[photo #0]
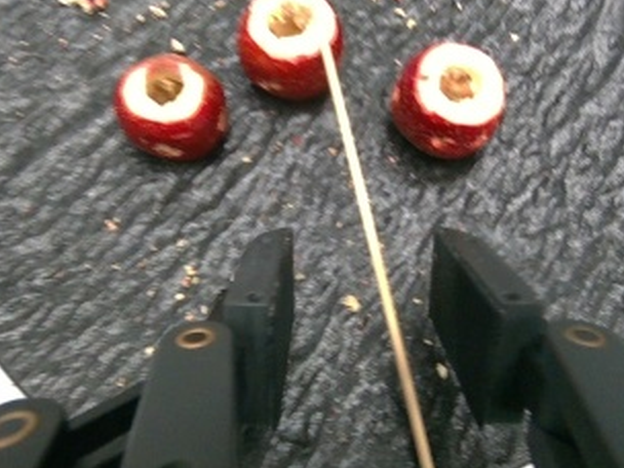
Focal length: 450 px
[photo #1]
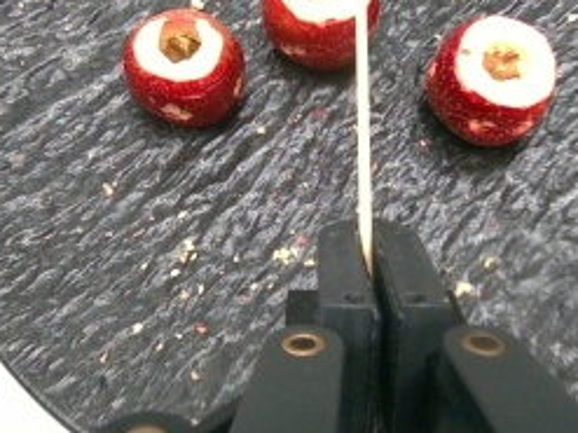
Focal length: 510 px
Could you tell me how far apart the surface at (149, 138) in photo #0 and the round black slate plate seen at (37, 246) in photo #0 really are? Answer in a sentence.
From the surface at (149, 138) in photo #0 to the round black slate plate seen at (37, 246) in photo #0 it is 4.0 centimetres.

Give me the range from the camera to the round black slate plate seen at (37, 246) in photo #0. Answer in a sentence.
The estimated depth of the round black slate plate seen at (37, 246) in photo #0 from the camera is 11.5 centimetres.

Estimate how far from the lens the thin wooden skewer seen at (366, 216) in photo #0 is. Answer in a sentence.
The thin wooden skewer seen at (366, 216) in photo #0 is at a depth of 12.7 centimetres.

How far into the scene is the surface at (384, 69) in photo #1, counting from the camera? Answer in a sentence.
Seen from the camera, the surface at (384, 69) in photo #1 lies at a depth of 14.4 centimetres.

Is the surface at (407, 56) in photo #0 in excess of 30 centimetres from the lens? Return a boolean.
false

